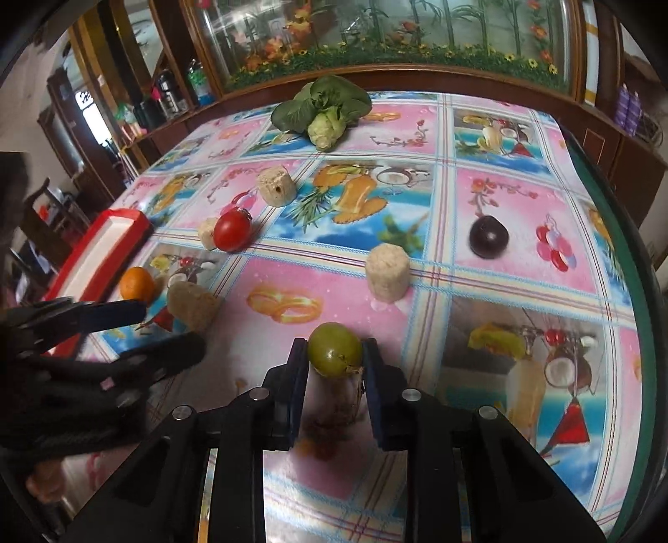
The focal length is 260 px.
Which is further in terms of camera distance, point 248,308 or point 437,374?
point 248,308

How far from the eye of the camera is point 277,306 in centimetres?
15.8

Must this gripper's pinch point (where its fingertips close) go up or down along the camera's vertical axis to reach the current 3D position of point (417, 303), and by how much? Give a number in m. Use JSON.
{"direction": "up", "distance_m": 0.023}

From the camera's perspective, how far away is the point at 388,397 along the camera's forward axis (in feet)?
0.248

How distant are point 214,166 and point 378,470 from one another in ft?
1.305

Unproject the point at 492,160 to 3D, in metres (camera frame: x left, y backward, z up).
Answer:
(-0.172, -0.214, 0.126)

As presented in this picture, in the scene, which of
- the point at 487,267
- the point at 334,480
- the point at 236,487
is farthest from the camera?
the point at 487,267

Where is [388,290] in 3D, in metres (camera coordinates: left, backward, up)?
(-0.030, -0.133, -0.006)

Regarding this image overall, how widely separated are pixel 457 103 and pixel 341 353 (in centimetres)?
36.9

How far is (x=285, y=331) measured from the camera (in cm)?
14.6

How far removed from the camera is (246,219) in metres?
0.184

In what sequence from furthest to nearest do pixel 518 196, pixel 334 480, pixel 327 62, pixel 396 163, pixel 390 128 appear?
pixel 327 62 > pixel 390 128 > pixel 396 163 > pixel 518 196 > pixel 334 480

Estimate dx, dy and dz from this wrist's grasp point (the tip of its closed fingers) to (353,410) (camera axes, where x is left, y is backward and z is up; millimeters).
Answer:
(-9, 16, -28)

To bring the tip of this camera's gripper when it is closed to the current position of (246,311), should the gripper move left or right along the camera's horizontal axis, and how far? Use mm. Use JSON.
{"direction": "left", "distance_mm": 57}

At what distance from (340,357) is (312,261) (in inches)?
3.31

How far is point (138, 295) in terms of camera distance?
17.0cm

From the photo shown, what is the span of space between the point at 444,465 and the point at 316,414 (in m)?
0.082

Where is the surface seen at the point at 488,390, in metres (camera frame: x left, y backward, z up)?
(-0.078, -0.102, -0.056)

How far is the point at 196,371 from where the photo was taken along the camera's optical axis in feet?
0.459

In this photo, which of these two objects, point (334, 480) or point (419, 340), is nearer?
point (334, 480)

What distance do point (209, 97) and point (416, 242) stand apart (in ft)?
4.962

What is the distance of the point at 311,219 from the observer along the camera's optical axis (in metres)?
0.200

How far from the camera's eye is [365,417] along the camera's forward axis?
0.361 feet

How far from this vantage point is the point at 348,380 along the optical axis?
0.403ft

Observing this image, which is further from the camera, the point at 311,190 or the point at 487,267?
the point at 311,190

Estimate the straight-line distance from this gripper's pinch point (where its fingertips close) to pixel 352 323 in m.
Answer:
0.020
